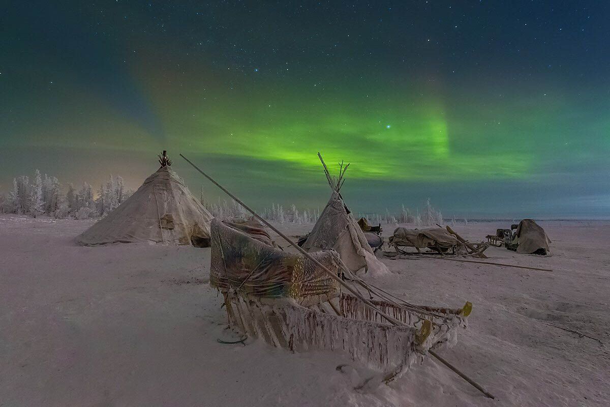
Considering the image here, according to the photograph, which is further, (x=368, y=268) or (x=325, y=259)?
(x=368, y=268)

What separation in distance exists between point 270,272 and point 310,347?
1090 mm

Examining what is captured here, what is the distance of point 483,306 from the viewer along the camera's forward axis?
594 cm

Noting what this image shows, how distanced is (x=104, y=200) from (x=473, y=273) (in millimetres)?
59519

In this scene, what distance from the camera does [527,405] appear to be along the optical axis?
9.26 feet

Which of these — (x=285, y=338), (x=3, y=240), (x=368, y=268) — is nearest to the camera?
(x=285, y=338)

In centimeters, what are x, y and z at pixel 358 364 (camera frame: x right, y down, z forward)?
(61, 183, 331)

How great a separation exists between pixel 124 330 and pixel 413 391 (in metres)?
4.20

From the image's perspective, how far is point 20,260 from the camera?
31.9ft

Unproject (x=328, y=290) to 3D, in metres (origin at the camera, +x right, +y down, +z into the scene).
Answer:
(0.35, 1.33, 4.42)

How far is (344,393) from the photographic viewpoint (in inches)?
111

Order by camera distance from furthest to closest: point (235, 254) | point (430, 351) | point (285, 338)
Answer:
point (235, 254), point (285, 338), point (430, 351)

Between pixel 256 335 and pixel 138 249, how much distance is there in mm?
9814

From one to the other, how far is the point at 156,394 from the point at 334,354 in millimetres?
1973

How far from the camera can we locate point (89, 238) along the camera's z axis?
1289 centimetres

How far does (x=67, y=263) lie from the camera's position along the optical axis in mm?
9641

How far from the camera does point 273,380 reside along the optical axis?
3123 mm

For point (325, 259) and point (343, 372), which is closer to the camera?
point (343, 372)

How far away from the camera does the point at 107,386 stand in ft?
10.4

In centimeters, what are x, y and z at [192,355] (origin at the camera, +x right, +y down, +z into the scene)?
(-145, 196, 375)

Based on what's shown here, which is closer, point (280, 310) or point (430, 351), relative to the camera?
point (430, 351)

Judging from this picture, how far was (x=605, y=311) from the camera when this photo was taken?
547cm

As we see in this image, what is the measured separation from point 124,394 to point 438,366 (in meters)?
3.53
